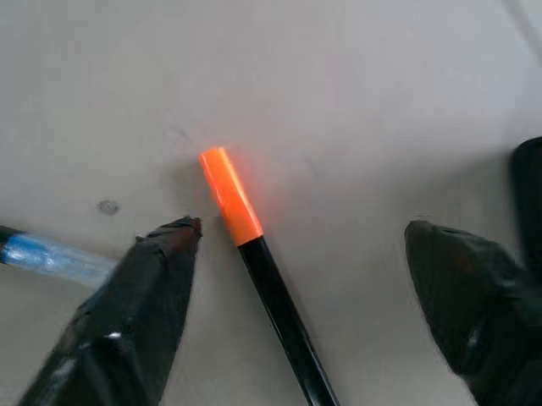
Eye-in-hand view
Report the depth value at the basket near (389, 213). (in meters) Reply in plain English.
I can't see the basket here.
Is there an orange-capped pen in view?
yes
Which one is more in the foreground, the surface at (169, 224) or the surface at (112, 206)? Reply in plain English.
When the surface at (169, 224) and the surface at (112, 206) are compared by distance to the camera, the closer is the surface at (169, 224).
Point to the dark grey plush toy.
I don't see the dark grey plush toy anywhere in the frame.
